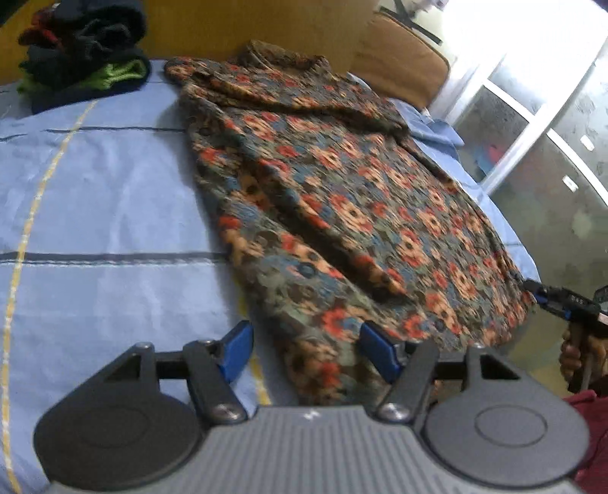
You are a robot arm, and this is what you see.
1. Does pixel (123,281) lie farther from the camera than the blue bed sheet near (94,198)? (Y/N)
N
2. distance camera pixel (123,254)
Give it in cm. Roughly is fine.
14 cm
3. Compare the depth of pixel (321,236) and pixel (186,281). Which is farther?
pixel (321,236)
